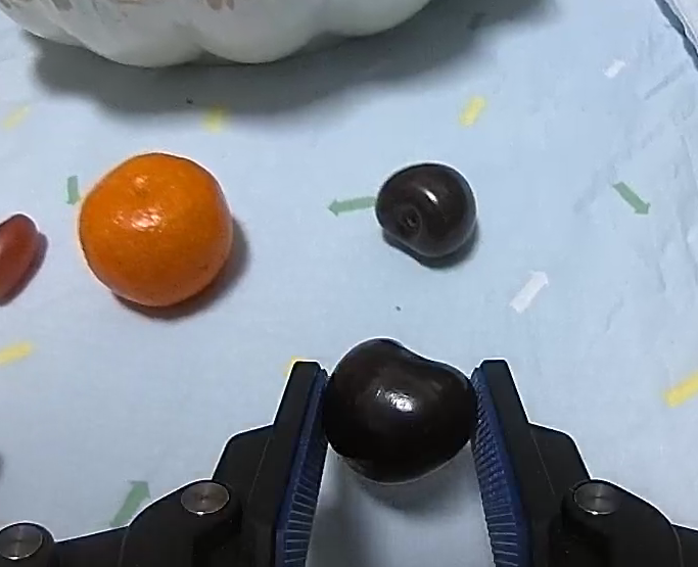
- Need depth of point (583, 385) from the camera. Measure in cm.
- about 15.3 centimeters
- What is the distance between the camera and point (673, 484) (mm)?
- about 133 millimeters
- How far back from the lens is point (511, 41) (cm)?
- about 24.1 centimeters
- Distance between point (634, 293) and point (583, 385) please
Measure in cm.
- about 3.4 centimeters
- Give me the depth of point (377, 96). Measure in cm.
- about 22.7 centimeters
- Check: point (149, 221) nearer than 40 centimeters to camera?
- yep
